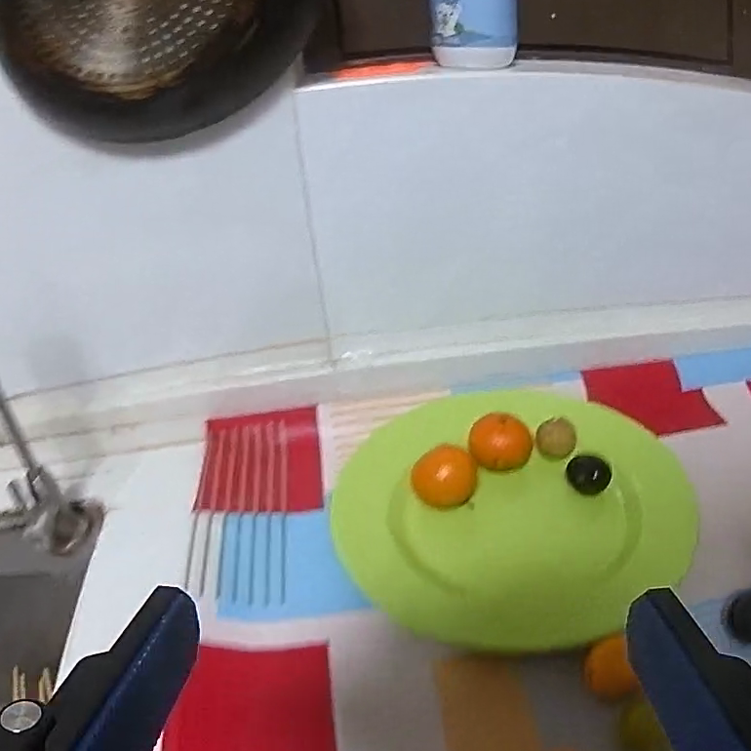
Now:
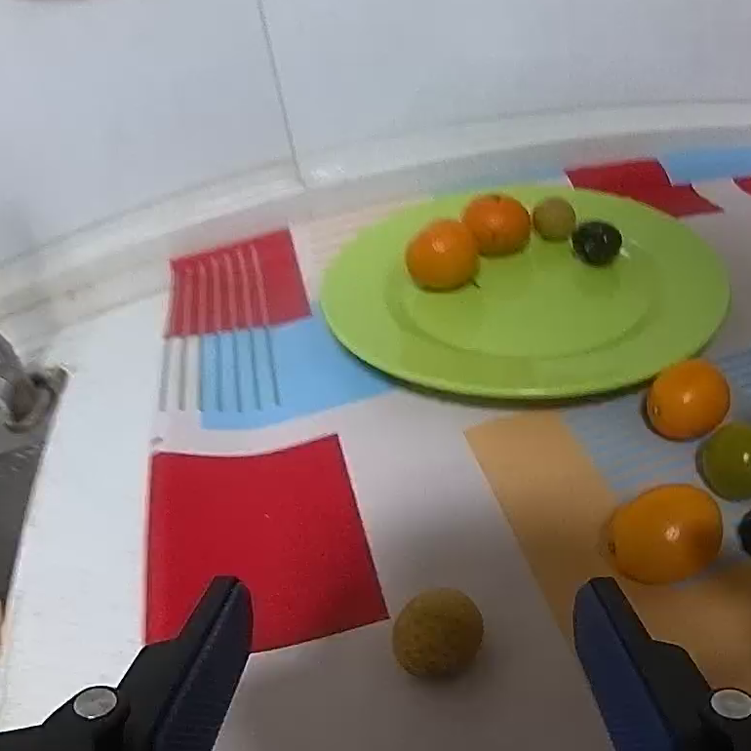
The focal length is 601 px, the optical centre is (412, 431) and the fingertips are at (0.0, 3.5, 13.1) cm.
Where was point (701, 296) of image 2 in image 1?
[670, 542]
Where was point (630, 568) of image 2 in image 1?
out of view
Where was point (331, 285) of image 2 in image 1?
[343, 486]
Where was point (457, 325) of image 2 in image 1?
[447, 552]
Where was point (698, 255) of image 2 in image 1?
[678, 495]
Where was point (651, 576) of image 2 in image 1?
out of view
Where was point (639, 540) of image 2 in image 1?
out of view
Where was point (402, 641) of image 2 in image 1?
out of view
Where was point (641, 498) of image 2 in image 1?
out of view
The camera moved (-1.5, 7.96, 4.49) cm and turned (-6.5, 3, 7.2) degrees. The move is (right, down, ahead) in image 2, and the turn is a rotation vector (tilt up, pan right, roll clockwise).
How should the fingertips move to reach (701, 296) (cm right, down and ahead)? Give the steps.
In image 1: (670, 542)
Lens distortion: too large to triangulate
Estimated depth: about 27.0 cm
Right of the camera: about 14.5 cm
Down from the camera: about -6.7 cm
Offset = (right, down, depth) - fingertips = (14.5, -6.7, 27.0) - (0.0, 3.5, 13.1) = (14.5, -10.2, 13.9) cm
Would the fingertips close on that exact spot? no
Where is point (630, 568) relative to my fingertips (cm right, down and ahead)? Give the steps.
In image 1: out of view, so can't triangulate
Estimated depth: about 17.3 cm
Right of the camera: about 6.7 cm
Down from the camera: about 4.2 cm
Offset = (right, down, depth) - fingertips = (6.7, 4.2, 17.3) - (0.0, 3.5, 13.1) = (6.7, 0.7, 4.2) cm
Would the fingertips close on that exact spot? no
